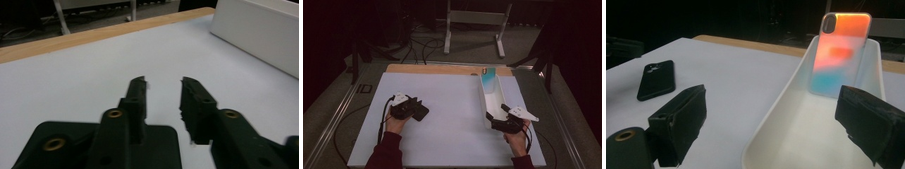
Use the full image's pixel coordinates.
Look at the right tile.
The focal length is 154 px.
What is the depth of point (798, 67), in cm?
20.6
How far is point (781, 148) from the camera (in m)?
0.208
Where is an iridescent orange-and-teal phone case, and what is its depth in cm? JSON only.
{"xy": [838, 52], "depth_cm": 26.6}
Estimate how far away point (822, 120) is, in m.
0.242
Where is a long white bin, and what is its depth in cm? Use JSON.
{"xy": [772, 116], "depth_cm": 15.1}
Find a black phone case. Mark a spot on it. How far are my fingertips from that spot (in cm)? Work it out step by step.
Where the fingertips would meet: at (767, 93), depth ≈ 11.2 cm
Black phone case: at (655, 81), depth ≈ 37.0 cm
Forward = object depth − fingertip depth = 37.0 − 11.2 = 25.8 cm
Right of the fingertips ≈ -25.1 cm
Down from the fingertips ≈ -1.3 cm
Distance = √(forward² + right² + down²) = √(25.8² + (-25.1)² + (-1.3)²) = 36.0 cm
